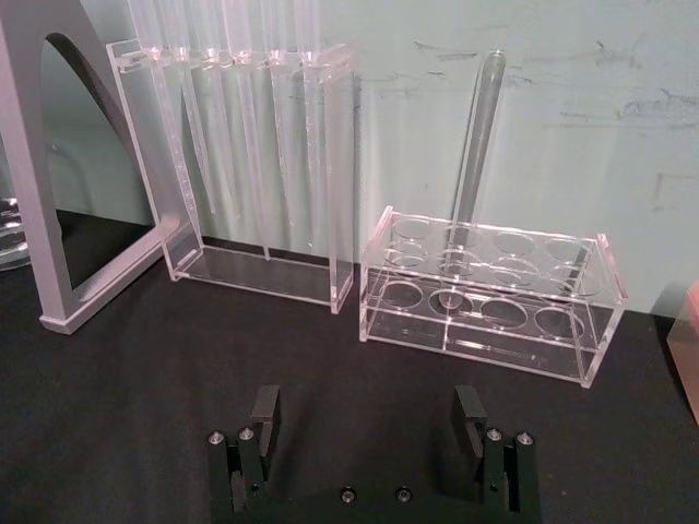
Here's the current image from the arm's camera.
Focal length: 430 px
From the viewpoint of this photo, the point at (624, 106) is 26.4 cm away.
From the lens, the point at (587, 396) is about 27.1 cm away.
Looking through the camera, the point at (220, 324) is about 32.7 cm away.
